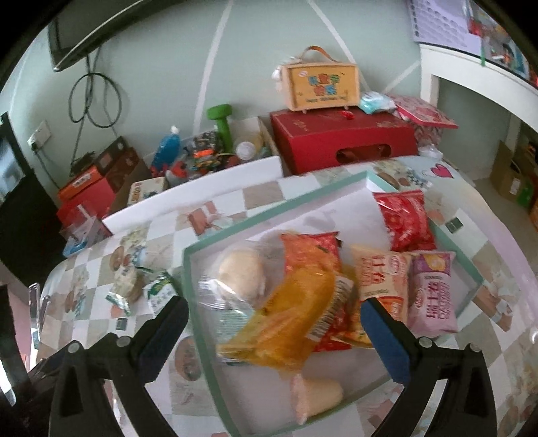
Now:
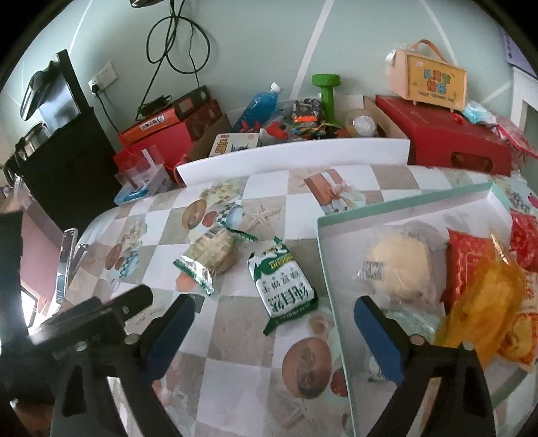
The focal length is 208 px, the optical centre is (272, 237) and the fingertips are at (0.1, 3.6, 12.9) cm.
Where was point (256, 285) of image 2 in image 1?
[149, 304]
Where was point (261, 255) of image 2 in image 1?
[151, 283]
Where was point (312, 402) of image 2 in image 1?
[195, 383]
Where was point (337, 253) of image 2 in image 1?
[200, 273]
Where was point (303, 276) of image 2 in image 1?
[175, 293]
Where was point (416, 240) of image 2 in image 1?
[253, 251]
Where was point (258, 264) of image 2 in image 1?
[149, 289]
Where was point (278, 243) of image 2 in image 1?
[162, 271]
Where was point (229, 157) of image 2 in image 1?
[137, 207]
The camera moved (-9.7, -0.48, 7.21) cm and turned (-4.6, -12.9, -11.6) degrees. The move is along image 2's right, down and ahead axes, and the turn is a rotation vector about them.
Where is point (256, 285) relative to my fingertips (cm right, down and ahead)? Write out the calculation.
Same point in image 1: (149, 304)
Lens distortion: too large to triangulate
Depth by eye ≈ 17.2 cm
Right of the camera = (x - centre x) * depth / focal length = (256 - 272) * 17.2 / 208 = -1.3 cm
Down from the camera = (y - centre y) * depth / focal length = (285 - 237) * 17.2 / 208 = 4.0 cm
Offset = (right, down, depth) - fingertips = (-1.3, 4.0, 17.2) - (0.1, 3.6, 12.9) = (-1.4, 0.4, 4.3) cm
Between the fingers? no
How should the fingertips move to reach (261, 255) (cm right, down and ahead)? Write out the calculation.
Same point in image 1: (151, 283)
Lens distortion: too large to triangulate
Depth by eye ≈ 18.9 cm
Right of the camera = (x - centre x) * depth / focal length = (261 - 272) * 18.9 / 208 = -1.0 cm
Down from the camera = (y - centre y) * depth / focal length = (255 - 237) * 18.9 / 208 = 1.6 cm
Offset = (right, down, depth) - fingertips = (-1.0, 1.6, 18.9) - (0.1, 3.6, 12.9) = (-1.1, -2.0, 6.0) cm
Between the fingers? no
